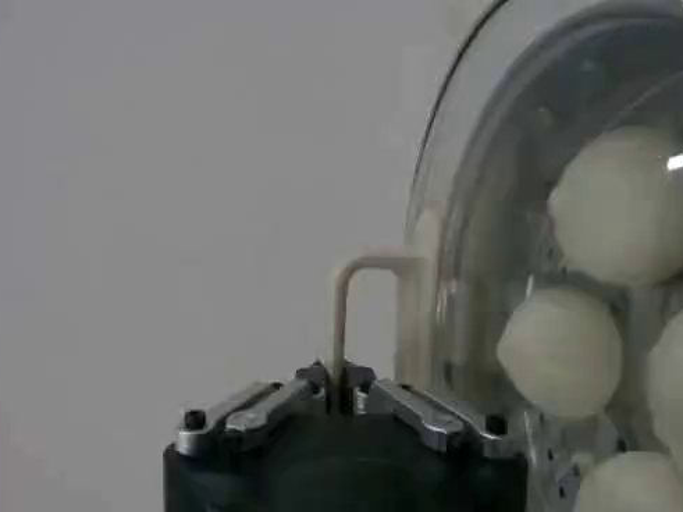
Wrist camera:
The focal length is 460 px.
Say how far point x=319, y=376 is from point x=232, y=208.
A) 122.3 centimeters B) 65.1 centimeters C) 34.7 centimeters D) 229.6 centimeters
C) 34.7 centimeters
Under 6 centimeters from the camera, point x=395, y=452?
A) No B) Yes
A) No
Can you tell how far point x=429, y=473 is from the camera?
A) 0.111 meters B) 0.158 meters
A) 0.111 meters
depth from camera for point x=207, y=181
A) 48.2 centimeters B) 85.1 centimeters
A) 48.2 centimeters
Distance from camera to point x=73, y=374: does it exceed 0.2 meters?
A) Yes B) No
A) Yes
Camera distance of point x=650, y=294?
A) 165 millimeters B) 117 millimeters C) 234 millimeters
C) 234 millimeters
